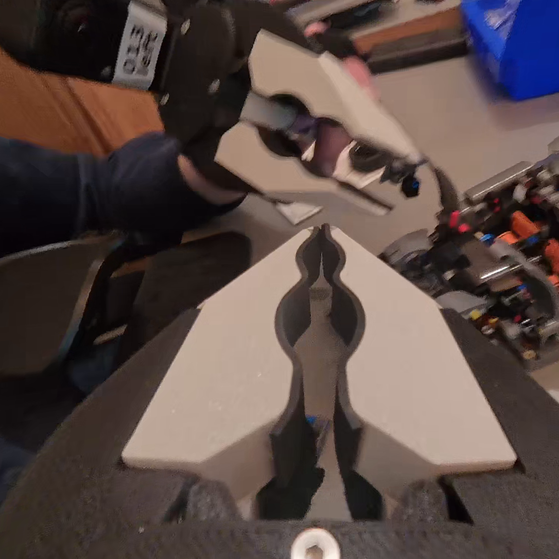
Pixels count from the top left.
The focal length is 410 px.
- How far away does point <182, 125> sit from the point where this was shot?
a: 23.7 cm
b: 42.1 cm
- a
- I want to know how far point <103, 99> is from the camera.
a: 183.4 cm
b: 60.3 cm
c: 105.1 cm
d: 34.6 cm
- b
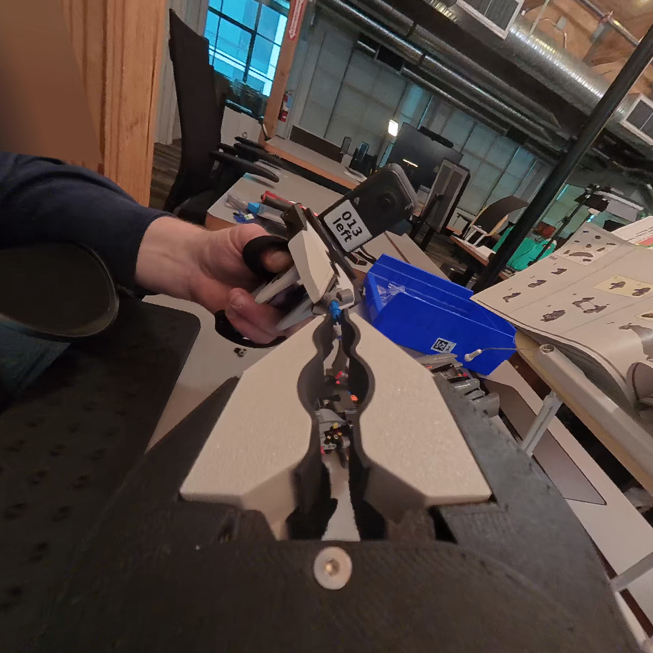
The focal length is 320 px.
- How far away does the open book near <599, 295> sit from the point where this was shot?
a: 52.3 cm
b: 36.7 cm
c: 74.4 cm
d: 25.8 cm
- b
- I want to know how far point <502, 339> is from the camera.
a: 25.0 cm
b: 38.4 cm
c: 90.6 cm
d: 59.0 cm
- d
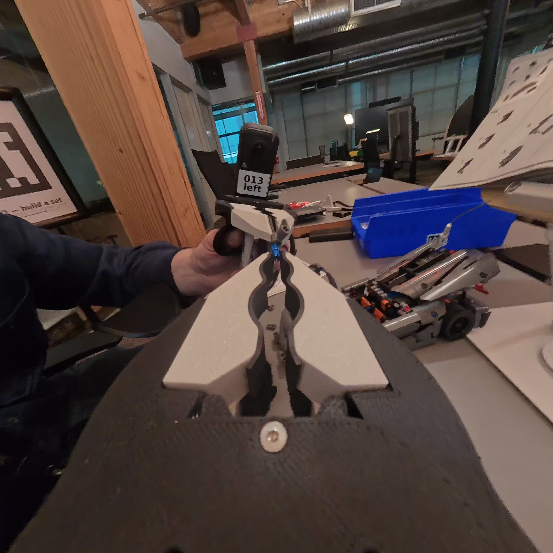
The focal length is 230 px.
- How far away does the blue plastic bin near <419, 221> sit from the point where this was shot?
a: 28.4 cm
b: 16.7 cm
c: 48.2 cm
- c
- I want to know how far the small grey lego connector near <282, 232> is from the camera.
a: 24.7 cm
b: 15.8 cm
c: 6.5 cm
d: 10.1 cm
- b
